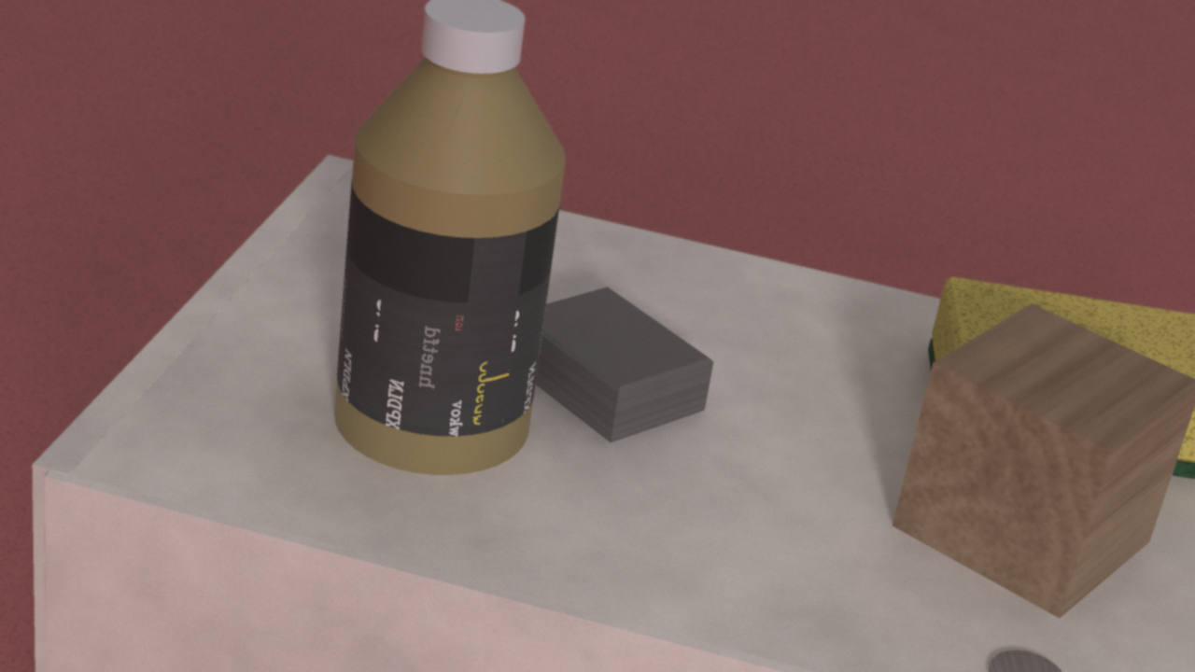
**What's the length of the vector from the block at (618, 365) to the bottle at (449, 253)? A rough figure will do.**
0.09 m

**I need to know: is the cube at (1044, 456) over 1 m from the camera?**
no

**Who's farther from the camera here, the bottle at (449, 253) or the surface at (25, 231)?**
the surface at (25, 231)

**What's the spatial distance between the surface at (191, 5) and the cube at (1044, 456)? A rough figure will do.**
1.76 m

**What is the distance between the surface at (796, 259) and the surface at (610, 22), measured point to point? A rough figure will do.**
0.58 m

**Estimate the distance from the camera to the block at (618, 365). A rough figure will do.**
0.66 m

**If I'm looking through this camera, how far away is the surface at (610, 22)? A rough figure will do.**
2.33 m

